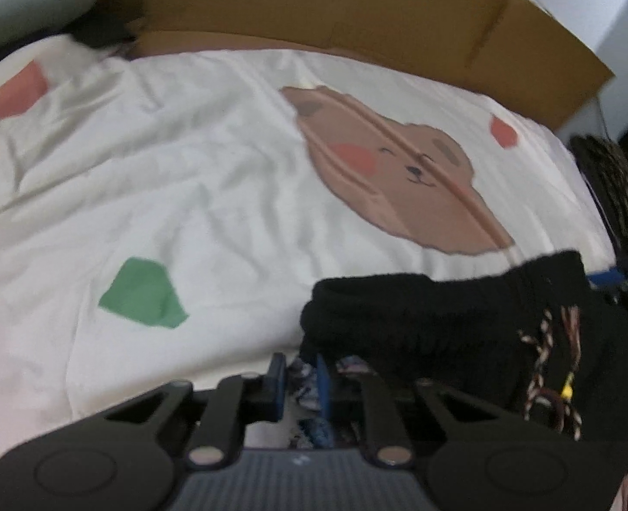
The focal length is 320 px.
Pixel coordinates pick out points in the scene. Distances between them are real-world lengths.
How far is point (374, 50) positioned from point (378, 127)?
0.780 ft

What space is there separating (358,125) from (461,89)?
0.892 ft

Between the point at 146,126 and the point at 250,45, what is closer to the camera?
the point at 146,126

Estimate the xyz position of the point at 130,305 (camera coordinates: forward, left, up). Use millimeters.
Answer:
(157, 101, -25)

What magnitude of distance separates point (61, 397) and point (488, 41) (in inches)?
24.03

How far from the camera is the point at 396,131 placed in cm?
28.2

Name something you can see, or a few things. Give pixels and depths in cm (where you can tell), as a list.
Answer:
- bed [217,188]: 21.1 cm
- garment [443,327]

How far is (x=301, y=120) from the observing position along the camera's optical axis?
266mm

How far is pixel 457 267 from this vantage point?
0.764 ft

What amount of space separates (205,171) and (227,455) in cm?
19.9

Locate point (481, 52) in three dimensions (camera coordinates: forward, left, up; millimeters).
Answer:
(377, -257, 319)

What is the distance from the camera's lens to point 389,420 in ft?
0.227

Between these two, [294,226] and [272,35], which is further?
[272,35]

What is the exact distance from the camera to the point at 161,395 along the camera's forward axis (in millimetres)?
77

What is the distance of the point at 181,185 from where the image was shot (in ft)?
0.674

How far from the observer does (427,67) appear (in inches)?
16.76

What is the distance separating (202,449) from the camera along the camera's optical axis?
0.056 metres

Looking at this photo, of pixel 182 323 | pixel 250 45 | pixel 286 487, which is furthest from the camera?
pixel 250 45
